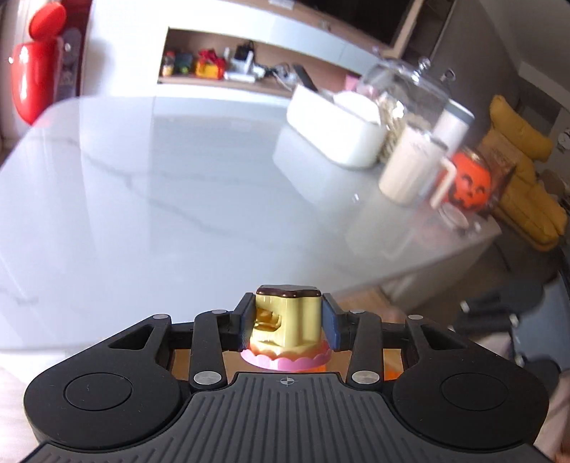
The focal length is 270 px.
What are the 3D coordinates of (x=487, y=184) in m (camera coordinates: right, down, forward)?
(0.459, -0.109, 0.479)

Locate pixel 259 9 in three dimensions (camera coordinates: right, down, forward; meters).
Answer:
(-0.143, -1.252, 1.130)

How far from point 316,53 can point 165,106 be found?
1417mm

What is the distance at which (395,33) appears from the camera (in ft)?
5.43

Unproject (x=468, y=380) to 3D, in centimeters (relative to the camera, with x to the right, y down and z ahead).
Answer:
(4.7, 3.8, 4.9)

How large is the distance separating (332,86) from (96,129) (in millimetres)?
2003

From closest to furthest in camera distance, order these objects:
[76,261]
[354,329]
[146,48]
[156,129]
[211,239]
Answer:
[354,329] < [76,261] < [211,239] < [156,129] < [146,48]

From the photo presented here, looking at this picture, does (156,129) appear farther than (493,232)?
No

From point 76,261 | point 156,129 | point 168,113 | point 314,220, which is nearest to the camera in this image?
point 76,261

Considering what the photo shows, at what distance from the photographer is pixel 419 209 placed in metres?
0.50

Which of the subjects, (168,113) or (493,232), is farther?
(493,232)

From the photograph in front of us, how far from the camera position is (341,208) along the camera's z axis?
38.9 centimetres

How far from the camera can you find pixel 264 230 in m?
0.30

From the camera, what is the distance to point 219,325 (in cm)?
9.7

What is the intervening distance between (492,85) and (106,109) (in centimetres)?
332.5

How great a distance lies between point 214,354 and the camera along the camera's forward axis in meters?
0.07

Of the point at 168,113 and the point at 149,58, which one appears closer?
the point at 168,113

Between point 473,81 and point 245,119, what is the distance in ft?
9.53

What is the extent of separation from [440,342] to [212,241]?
0.748 ft

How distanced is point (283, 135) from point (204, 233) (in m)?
0.35

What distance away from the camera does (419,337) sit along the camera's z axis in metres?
0.07

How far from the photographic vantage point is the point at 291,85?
1807 mm

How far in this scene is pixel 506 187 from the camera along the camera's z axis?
22.75 inches
